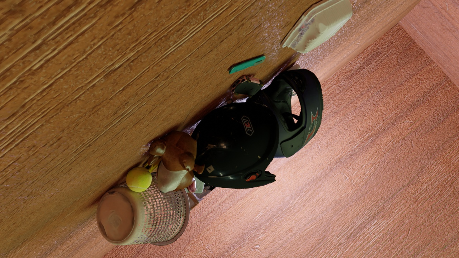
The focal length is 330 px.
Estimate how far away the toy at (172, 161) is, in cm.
83.2
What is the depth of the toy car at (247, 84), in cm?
86.2
